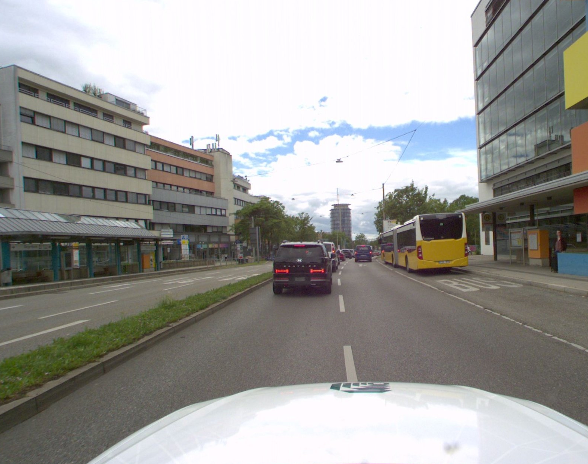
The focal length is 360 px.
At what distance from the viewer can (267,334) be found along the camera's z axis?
257 inches

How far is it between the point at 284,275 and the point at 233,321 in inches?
127

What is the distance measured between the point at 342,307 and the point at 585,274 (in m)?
9.28

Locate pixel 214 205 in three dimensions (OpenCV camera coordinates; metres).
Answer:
(-15.94, -5.53, 81.04)

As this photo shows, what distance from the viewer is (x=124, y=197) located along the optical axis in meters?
57.0

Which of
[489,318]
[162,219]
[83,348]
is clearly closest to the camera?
[83,348]

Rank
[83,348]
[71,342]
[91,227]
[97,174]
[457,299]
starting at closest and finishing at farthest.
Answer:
[83,348], [71,342], [457,299], [91,227], [97,174]

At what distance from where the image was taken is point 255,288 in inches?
517

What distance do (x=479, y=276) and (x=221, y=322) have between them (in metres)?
12.0

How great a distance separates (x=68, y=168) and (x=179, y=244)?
80.4ft

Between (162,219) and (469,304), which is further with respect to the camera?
(162,219)

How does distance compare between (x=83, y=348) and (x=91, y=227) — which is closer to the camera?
(x=83, y=348)

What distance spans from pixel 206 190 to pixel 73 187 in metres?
33.2

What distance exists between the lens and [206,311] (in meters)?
8.40

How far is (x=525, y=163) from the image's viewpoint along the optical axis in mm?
24327

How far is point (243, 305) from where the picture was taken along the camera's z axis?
9.86 metres

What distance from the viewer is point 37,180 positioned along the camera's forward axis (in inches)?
1861

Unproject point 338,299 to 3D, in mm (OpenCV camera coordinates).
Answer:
(1354, 1960, 10386)

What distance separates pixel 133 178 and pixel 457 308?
5734cm

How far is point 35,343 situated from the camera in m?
7.20

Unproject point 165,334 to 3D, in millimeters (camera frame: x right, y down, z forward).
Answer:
(-2040, 1690, 6349)

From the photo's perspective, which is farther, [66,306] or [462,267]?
[462,267]

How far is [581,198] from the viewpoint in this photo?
11.8 metres
